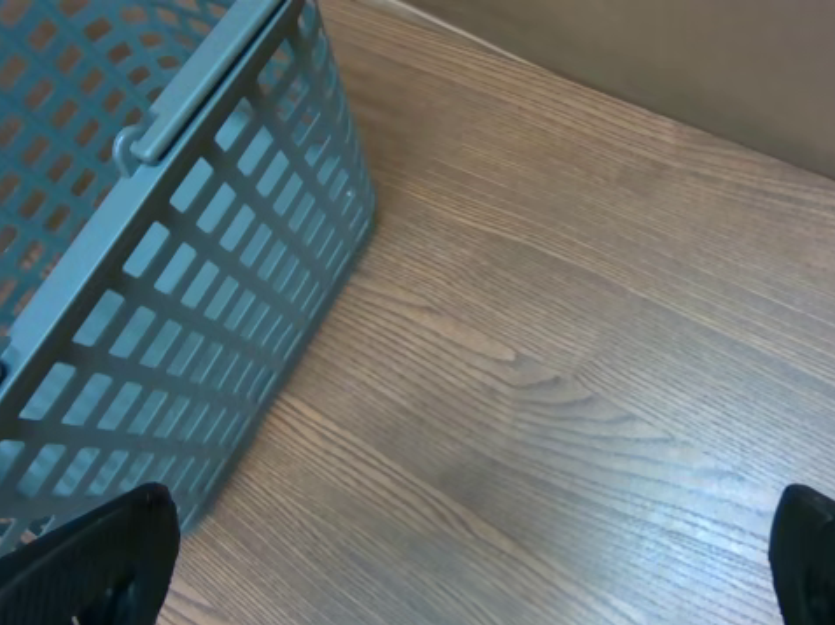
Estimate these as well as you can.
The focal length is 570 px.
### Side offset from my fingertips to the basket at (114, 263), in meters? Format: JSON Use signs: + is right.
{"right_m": -0.144}

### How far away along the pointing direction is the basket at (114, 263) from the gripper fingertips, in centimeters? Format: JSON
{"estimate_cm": 14.8}

